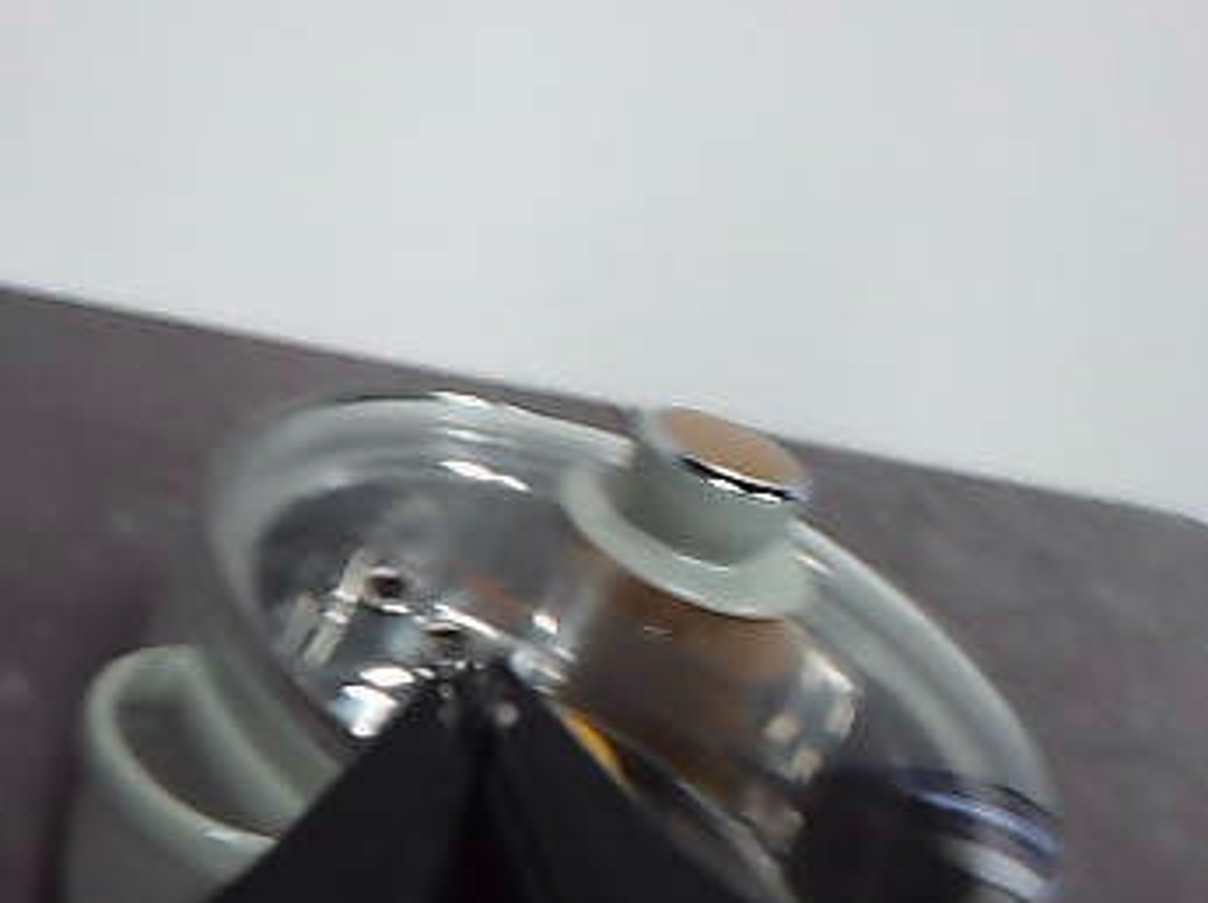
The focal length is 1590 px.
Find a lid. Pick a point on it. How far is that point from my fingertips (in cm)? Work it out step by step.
Where the fingertips would meet: pixel (473, 715), depth: about 13.3 cm
Lid: pixel (772, 698), depth: about 45.9 cm
Ahead = object depth - fingertip depth = 45.9 - 13.3 = 32.6 cm
Right of the fingertips: about 8.6 cm
Down from the fingertips: about 6.1 cm
Straight-line distance = sqrt(ahead^2 + right^2 + down^2) = sqrt(32.6^2 + 8.6^2 + 6.1^2) = 34.3 cm
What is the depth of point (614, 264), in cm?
94.1
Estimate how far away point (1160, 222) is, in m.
1.050
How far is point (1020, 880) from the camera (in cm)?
41.0
